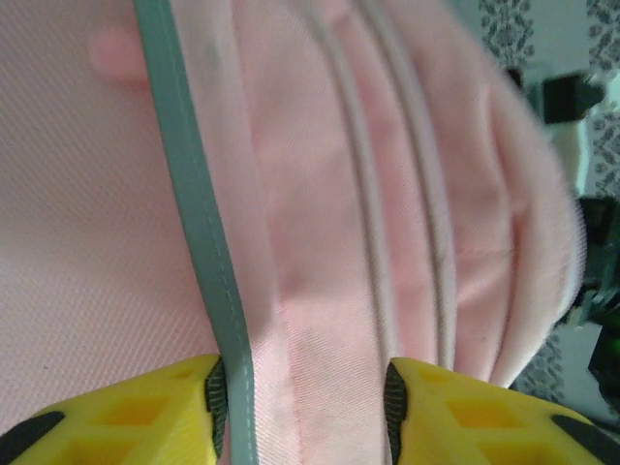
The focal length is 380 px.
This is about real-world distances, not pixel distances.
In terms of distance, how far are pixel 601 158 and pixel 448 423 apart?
631 mm

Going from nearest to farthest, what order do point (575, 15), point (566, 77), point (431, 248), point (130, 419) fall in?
point (130, 419) → point (431, 248) → point (566, 77) → point (575, 15)

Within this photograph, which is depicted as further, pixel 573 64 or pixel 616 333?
pixel 573 64

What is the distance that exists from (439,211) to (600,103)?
114 millimetres

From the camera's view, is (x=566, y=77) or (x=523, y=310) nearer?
(x=523, y=310)

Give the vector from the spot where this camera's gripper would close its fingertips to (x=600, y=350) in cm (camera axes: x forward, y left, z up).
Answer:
(15.4, -19.1, -4.3)

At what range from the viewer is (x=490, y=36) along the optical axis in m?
0.59

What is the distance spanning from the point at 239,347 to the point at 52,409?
0.04 meters

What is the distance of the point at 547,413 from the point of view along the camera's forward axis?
0.211 ft

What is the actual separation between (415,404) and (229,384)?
4.3cm

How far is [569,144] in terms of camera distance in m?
0.19

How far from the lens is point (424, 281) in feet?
0.49

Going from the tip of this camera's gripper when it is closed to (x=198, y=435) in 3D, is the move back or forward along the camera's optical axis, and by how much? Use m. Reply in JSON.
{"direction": "back", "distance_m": 0.022}

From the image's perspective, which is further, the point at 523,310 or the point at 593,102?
the point at 593,102

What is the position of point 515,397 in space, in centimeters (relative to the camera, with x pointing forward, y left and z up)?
(7.0, -3.9, -3.0)

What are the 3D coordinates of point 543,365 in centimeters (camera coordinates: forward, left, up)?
(70.4, -44.5, -24.9)

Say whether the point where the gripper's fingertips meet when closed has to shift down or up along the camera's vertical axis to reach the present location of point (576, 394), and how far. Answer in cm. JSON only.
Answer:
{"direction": "down", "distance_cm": 25.4}

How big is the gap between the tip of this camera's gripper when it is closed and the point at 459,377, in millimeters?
34

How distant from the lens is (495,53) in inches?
23.22

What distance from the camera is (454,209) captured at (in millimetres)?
155

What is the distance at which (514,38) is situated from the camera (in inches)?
22.25

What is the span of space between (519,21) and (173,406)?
2.243 ft

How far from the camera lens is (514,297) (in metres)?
0.15

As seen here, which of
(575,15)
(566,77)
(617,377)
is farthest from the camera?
(575,15)

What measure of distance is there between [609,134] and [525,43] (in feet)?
0.58

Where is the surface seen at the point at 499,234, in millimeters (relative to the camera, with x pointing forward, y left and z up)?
(153, -78, -1)

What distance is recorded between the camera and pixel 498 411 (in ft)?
0.23
